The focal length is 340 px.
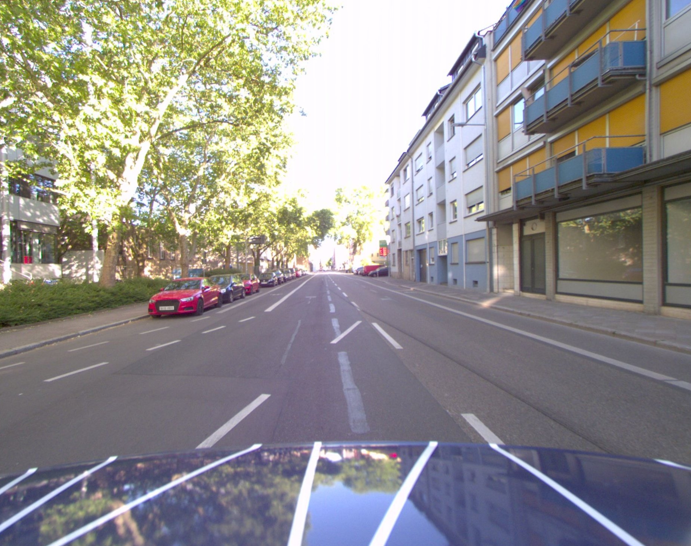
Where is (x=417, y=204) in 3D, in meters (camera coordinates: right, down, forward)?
(6.48, -6.31, 32.23)

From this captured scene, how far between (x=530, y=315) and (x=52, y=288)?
16624mm

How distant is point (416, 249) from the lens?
1295 inches

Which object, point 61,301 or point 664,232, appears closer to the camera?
point 664,232

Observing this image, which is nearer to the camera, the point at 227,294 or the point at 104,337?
the point at 104,337

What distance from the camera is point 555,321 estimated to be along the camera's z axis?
10.2 metres

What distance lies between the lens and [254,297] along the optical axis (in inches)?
833

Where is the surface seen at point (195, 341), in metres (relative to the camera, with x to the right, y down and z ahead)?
(-3.74, 1.68, 8.14)

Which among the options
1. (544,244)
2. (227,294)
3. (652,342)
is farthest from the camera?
(227,294)

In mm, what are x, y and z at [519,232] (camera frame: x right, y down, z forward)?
(7529, -1793, 15682)

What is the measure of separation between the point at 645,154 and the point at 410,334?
8.00m

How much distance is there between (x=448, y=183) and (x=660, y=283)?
52.2ft

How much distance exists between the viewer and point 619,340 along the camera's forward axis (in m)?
7.89

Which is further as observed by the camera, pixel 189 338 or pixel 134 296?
pixel 134 296

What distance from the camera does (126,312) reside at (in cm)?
1354

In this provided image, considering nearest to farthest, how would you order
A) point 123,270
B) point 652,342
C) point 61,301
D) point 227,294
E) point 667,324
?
1. point 652,342
2. point 667,324
3. point 61,301
4. point 227,294
5. point 123,270

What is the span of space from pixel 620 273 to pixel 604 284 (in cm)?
327

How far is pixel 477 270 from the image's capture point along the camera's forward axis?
19902mm

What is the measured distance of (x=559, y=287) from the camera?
13396 mm

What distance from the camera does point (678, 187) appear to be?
909cm

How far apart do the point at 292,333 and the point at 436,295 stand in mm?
12868

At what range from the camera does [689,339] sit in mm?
7524

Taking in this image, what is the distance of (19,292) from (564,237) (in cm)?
1967
